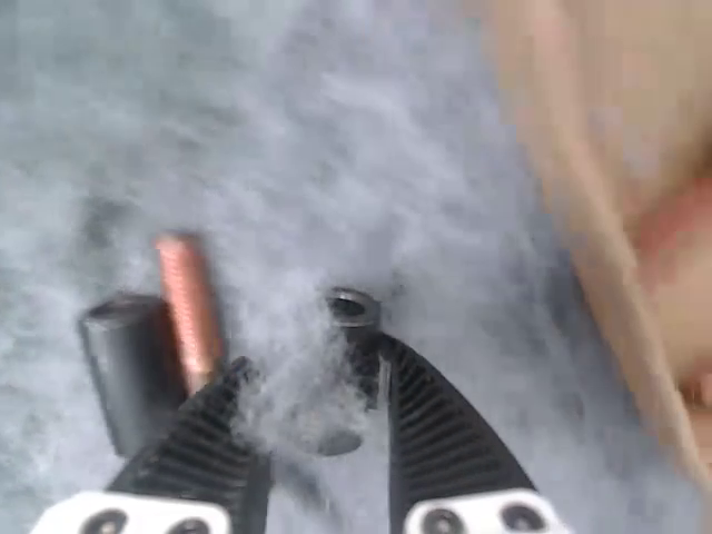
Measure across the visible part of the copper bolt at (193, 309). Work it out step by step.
True size ≈ 1.1 cm
Opposite edges: (170, 315), (218, 303)
Size in the image = √((218 - 170)² + (315 - 303)²) = 49 px
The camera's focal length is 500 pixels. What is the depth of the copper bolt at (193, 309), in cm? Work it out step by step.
Distance = focal length × true size / size in the image = 500 × 1.1 / 49 = 11.2 cm
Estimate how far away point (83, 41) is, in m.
0.106
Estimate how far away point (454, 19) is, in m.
0.107
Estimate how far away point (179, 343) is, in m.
0.122
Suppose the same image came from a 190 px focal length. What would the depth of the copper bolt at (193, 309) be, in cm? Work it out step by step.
Distance = focal length × true size / size in the image = 190 × 1.1 / 49 = 4.3 cm
